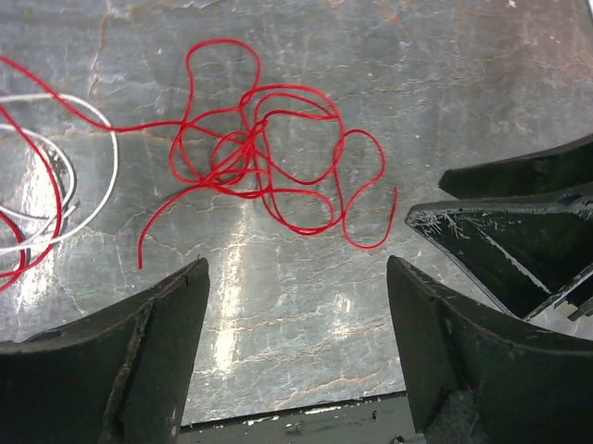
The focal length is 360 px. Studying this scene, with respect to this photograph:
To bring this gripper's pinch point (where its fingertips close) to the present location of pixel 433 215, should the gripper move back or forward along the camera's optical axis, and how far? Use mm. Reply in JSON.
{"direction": "forward", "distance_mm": 45}

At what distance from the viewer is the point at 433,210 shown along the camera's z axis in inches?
7.60

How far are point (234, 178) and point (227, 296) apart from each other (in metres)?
0.08

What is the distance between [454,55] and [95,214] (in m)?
0.29

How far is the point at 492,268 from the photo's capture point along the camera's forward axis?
18.4 centimetres

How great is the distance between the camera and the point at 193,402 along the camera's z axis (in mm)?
235

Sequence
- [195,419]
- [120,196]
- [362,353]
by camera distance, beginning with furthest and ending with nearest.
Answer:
[362,353], [195,419], [120,196]

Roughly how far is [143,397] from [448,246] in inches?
6.40

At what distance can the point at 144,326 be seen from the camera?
0.291 ft

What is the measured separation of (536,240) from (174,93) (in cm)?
20.2

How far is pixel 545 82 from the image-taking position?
0.35m

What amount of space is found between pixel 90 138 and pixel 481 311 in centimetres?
19.7

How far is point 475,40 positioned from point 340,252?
0.21 metres

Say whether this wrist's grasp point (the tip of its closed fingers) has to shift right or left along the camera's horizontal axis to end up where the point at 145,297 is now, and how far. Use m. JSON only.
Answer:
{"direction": "left", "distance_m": 0.043}

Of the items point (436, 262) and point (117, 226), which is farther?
point (436, 262)

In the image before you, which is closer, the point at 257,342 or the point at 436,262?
the point at 257,342

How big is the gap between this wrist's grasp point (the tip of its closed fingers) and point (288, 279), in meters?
0.11

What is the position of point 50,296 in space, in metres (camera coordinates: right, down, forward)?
(-0.134, 0.039, 0.192)

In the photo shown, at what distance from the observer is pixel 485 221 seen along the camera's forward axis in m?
0.18

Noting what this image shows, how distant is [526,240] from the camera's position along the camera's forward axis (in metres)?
0.17

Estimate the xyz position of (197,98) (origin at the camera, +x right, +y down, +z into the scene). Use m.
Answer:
(-0.061, -0.073, 0.211)

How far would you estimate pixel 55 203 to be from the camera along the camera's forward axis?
0.19m

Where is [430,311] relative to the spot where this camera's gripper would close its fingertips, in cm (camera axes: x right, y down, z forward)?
(3.7, 0.5, -5.1)

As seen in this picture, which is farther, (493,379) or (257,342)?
(257,342)

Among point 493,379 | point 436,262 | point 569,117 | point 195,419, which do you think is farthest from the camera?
point 569,117

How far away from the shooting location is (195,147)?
0.21m

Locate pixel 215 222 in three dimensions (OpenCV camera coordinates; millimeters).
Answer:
(-54, 0, 225)
